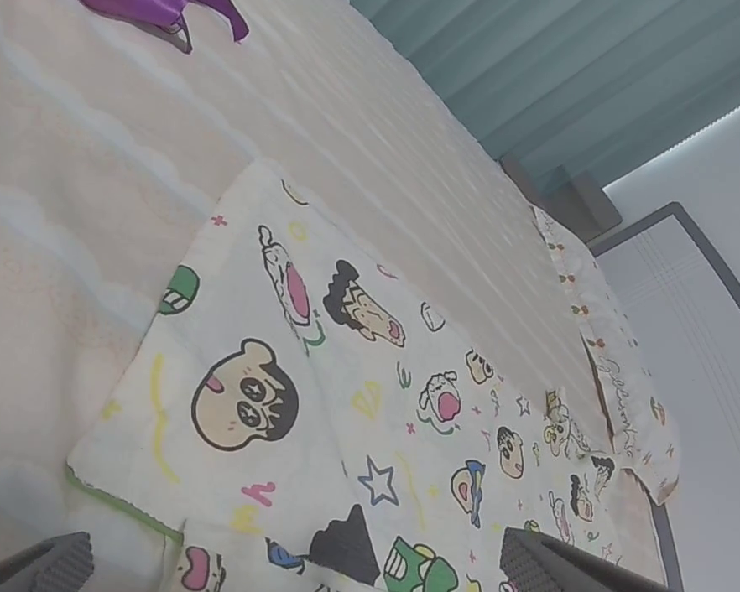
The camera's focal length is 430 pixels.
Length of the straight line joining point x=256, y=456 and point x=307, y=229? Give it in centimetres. Approx. 14.2 centimetres
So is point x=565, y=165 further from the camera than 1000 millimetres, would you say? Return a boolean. True
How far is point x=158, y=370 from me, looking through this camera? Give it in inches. Approx. 5.2 inches
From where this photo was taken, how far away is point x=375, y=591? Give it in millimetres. Approx. 146 millimetres
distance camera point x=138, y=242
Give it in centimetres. Approx. 16.1 centimetres
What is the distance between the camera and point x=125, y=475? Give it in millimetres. Approx. 111 millimetres
